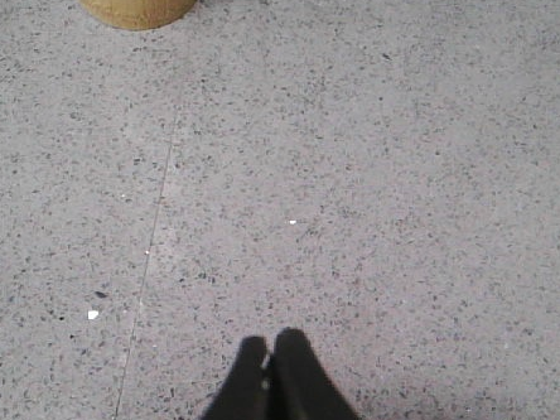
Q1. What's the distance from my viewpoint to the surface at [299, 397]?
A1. 8.8 centimetres

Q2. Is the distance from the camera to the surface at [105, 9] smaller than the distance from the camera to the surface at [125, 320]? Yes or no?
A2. no

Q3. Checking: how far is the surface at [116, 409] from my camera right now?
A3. 28.2 centimetres

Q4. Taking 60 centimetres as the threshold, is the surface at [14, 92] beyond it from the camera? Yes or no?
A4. no

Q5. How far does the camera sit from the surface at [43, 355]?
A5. 28.9 centimetres

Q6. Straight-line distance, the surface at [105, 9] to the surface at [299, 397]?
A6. 33.2 centimetres

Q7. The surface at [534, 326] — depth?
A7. 32.3 centimetres

